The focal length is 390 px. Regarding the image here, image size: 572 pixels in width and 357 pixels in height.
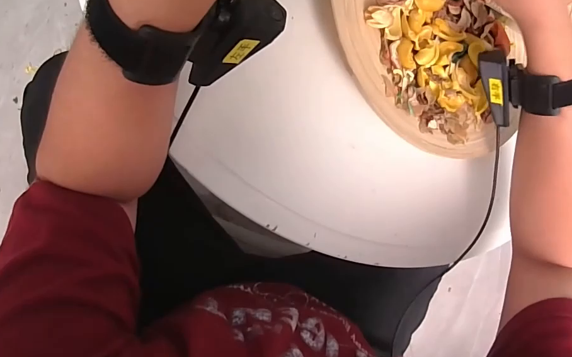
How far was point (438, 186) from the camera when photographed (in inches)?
15.52

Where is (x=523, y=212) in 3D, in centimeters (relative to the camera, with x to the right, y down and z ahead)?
(21.9, 3.6, 31.2)

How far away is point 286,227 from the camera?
33.8 centimetres

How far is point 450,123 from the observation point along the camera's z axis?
1.169ft

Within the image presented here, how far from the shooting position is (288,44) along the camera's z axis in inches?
13.14

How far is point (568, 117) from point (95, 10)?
341 millimetres

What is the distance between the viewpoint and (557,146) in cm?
26.4

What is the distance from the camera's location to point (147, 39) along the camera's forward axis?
15.9cm

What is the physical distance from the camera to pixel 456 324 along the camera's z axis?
1208 millimetres

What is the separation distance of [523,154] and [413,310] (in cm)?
38.2

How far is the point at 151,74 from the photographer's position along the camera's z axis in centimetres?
17.6

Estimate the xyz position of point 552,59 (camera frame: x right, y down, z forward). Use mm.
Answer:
(211, -93, 245)

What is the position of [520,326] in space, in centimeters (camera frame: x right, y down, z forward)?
(19.7, 13.6, 27.4)

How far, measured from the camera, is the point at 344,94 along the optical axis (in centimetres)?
35.5
